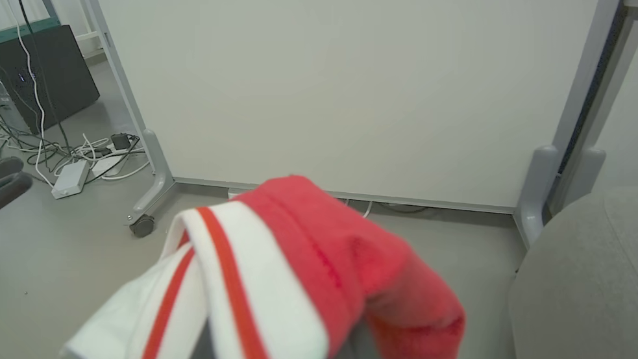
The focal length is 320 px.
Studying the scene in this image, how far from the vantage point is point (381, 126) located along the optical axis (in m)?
0.692

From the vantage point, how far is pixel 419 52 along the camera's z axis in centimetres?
59.0

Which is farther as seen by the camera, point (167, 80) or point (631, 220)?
point (167, 80)

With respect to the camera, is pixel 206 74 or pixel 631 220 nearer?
pixel 631 220

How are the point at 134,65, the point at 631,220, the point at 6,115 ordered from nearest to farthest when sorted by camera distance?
the point at 631,220
the point at 134,65
the point at 6,115

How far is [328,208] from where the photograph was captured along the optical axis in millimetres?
81

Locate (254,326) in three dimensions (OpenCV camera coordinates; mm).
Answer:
(-12, 28, 58)

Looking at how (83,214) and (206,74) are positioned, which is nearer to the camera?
(206,74)

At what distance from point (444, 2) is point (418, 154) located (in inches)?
11.74

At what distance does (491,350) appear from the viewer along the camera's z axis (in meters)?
0.570

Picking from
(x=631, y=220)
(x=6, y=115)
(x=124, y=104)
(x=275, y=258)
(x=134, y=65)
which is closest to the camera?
(x=275, y=258)

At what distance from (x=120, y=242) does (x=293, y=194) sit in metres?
0.947

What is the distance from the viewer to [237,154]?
32.62 inches

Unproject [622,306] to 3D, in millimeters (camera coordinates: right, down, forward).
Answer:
(260, 110, 284)

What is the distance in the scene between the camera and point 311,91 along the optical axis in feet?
2.226

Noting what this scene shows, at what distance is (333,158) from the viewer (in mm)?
768

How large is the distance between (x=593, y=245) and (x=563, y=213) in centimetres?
9.4

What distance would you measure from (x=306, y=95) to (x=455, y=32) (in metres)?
0.301

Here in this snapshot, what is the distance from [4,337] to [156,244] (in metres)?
0.373

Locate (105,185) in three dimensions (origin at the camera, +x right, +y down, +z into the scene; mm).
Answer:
(-776, 22, 1073)

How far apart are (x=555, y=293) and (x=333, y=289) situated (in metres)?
0.414

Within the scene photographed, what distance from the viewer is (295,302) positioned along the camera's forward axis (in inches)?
2.45

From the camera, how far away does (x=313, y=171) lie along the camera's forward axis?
80.1cm
